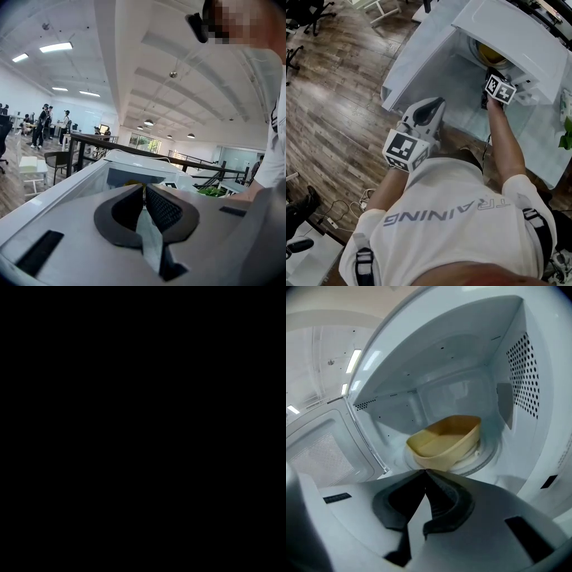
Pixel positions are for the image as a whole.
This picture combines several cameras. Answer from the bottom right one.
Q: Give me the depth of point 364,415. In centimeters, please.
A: That's 18.5 cm.
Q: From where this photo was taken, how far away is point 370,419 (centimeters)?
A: About 19.8 cm from the camera.
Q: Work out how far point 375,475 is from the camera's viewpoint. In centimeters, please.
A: Depth: 21.2 cm.
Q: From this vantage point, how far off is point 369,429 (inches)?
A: Depth: 7.8 in.
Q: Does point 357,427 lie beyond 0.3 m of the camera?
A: No.
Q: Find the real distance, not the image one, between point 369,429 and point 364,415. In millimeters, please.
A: About 38 mm.
